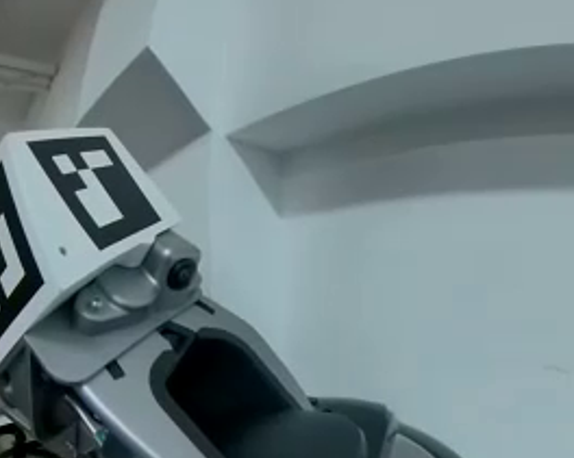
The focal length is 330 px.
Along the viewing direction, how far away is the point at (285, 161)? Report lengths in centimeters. 79.4 cm
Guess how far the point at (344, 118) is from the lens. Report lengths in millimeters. 616 mm
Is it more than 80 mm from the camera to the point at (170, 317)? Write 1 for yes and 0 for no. 1
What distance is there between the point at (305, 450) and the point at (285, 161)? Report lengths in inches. 28.2 in
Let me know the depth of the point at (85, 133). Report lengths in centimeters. 15.6 cm
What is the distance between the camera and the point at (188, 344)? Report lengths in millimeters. 163 mm
